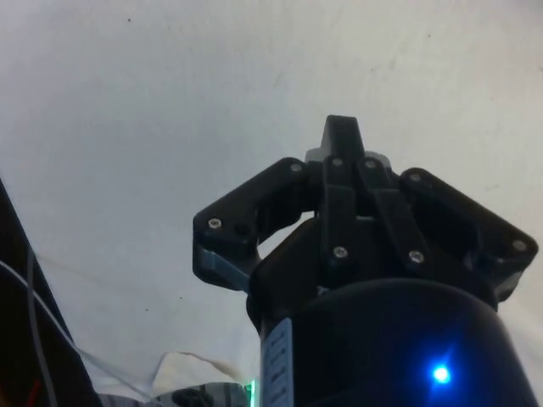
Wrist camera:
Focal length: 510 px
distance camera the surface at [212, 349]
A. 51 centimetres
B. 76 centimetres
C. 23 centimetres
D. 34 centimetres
B
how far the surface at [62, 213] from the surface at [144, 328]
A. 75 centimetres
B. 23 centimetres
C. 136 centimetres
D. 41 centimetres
B
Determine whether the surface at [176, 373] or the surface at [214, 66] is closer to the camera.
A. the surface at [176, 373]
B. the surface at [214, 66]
B
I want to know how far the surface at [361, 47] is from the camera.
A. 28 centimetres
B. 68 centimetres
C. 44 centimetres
C
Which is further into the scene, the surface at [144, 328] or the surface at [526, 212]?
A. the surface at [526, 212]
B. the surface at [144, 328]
B
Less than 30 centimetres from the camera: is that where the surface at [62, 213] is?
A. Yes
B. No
B
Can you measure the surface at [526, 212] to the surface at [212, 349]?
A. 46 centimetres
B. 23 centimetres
A
